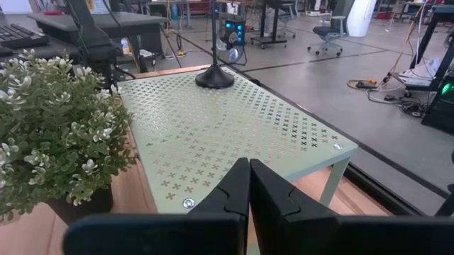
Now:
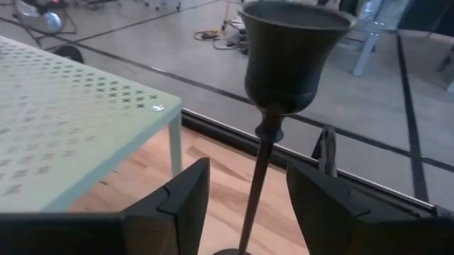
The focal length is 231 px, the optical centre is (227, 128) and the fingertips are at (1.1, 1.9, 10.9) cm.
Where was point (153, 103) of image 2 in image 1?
[334, 142]
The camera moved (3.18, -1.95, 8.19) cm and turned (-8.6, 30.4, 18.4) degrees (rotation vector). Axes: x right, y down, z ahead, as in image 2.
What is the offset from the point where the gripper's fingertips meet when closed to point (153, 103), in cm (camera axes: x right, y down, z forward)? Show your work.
Match in image 1: (334, 142)
Lens distortion: small
Corrected for the turn = (334, 142) rotated by (8.6, -30.4, -18.4) degrees = (200, 94)
Shift in x = 200 - 153 = 47 px
Pixels from centre = 200 - 227 = -27 px
Depth = (focal length * move right - pixels from centre * move ahead) / shift = (231 * 3.18 - (-27) * 8.19) / 47 = (734.58 - (-221.13)) / 47 = 955.71 / 47 = 20.3 cm
Right of the camera = (x - centre x) * depth / focal length = (153 - 227) * 20.3 / 231 = -6.5 cm
Down from the camera = (y - centre y) * depth / focal length = (103 - 128) * 20.3 / 231 = -2.2 cm
Offset = (right, down, depth) - fingertips = (-6.5, -2.2, 20.3) - (1.1, 1.9, 10.9) = (-7.6, -4.1, 9.4) cm
Would closing now pinch that exact spot? no
